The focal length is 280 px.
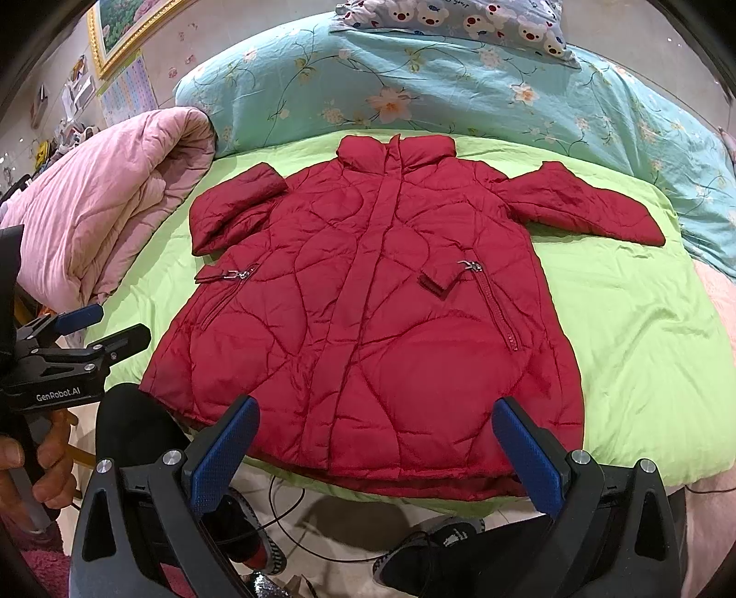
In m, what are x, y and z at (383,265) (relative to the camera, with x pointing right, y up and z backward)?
(0.013, 0.063, -0.358)

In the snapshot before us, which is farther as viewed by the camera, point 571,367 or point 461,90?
point 461,90

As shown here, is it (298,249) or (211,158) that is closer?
(298,249)

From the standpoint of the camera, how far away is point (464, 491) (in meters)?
0.194

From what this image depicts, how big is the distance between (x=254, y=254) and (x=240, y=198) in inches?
5.25

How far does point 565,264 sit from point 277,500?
750 mm

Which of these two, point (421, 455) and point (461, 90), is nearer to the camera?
point (421, 455)

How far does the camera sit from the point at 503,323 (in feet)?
0.884

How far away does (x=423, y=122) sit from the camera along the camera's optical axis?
56.1 centimetres

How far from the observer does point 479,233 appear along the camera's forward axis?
1.214ft

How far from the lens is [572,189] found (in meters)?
0.358

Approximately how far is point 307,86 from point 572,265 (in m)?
0.692

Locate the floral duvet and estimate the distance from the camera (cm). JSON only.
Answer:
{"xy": [460, 83], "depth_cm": 46.0}

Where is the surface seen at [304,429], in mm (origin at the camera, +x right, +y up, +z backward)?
(-66, -111, -254)

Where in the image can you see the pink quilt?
(106,198)

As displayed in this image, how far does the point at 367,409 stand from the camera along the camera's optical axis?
0.785ft

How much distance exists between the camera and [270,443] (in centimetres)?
25.0

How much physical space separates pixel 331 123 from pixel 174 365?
0.657m

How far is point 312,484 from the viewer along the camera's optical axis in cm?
26.1
